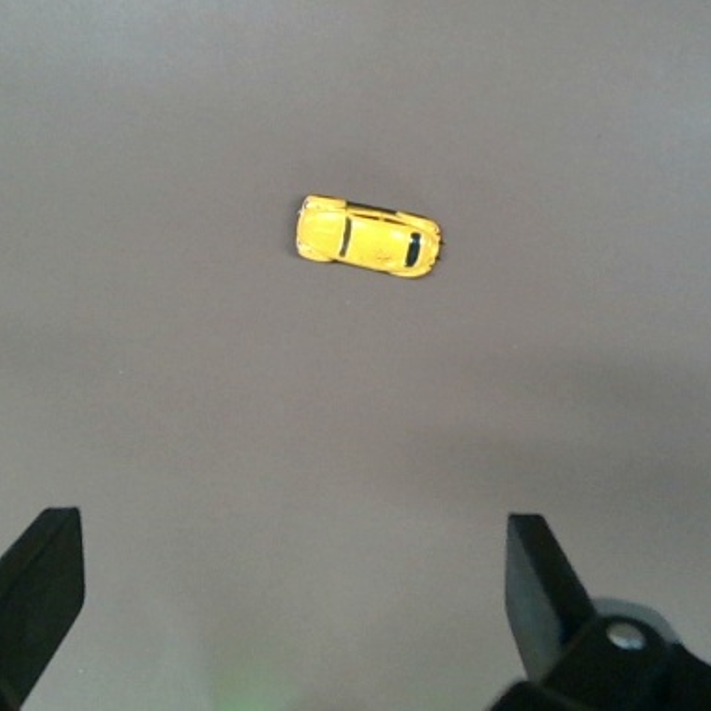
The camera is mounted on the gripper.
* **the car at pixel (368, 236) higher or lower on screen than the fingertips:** Higher.
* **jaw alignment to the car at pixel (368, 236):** 3 centimetres to the right, then 4 centimetres up.
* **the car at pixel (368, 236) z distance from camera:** 51 centimetres.
